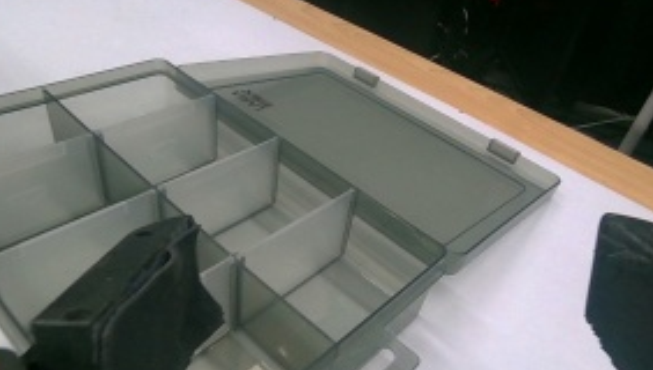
Measured in 3D, the distance from point (61, 52) to point (443, 116) is 27.2 cm.
Measured in 3D, the distance from point (202, 79) to point (47, 343) is 30.6 cm.
Measured in 3D, the distance from point (559, 146) to point (311, 119) is 20.5 cm.
Of point (547, 153) and point (311, 119), the one nearer the lens is point (311, 119).
